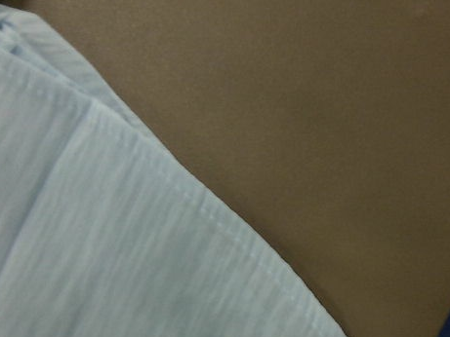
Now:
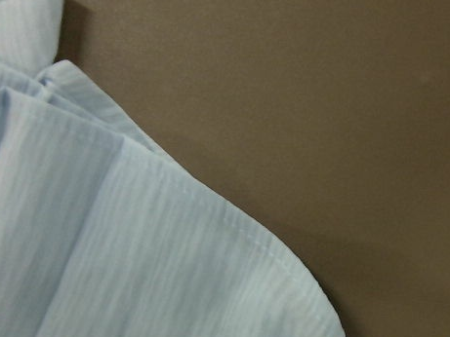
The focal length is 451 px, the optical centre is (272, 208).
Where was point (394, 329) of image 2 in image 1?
[383, 298]
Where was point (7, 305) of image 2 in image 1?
out of view
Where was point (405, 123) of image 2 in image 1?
[397, 61]
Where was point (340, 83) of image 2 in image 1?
[322, 16]
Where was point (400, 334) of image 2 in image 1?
[389, 303]
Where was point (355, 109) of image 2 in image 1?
[340, 46]
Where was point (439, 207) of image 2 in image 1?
[435, 158]
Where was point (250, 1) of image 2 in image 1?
out of view
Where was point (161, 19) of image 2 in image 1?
out of view
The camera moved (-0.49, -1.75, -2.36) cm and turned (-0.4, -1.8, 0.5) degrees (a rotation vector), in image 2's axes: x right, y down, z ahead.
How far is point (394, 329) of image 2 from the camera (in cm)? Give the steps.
In image 1: (383, 298)
Lens distortion: small
Corrected for the turn = (383, 298) rotated by (0.4, 1.8, -0.5) degrees = (399, 294)
Parallax in y = 294 − 329 = -35 px
Pixels from centre = 294 − 208 = 86 px
Depth = (focal length × move down − pixels from centre × move ahead) ÷ parallax = (451 × (-1.75) − 86 × (-2.36)) ÷ (-35) = (-789.25 − (-202.96)) ÷ (-35) = -586.29 ÷ (-35) = 16.8 cm
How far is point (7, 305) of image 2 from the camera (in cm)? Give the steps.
In image 1: out of view, so can't triangulate
Depth ≈ 18.0 cm
